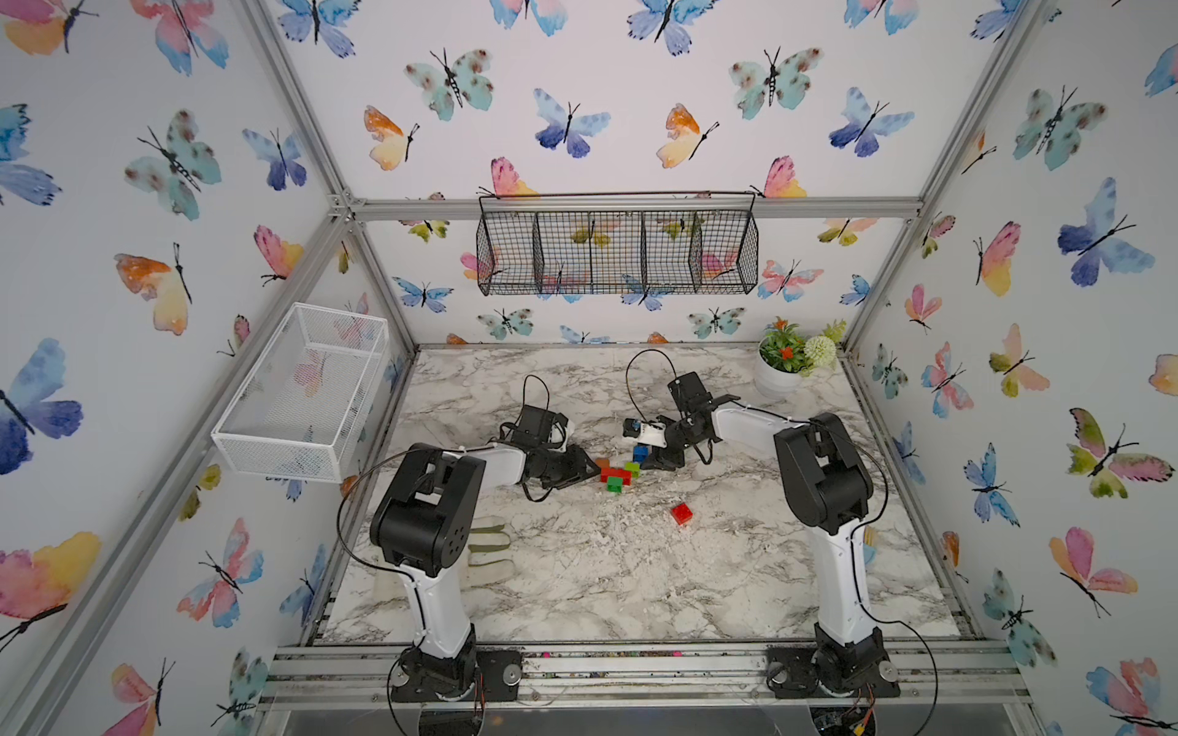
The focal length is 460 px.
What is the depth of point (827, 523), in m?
0.585
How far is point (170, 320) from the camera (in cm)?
61.8
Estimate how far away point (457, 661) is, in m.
0.645
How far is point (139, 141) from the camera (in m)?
0.579
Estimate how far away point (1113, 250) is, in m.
0.608
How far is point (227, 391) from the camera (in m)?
0.627
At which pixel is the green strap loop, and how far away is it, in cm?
(484, 547), 89.0 cm
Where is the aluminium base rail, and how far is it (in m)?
(299, 678), 0.761 m
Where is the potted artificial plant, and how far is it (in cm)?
(786, 357), 100.8 cm
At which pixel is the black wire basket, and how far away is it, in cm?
(547, 243), 100.2 cm
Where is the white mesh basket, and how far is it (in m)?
(310, 392), 0.880 m
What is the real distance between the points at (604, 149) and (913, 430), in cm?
89.8
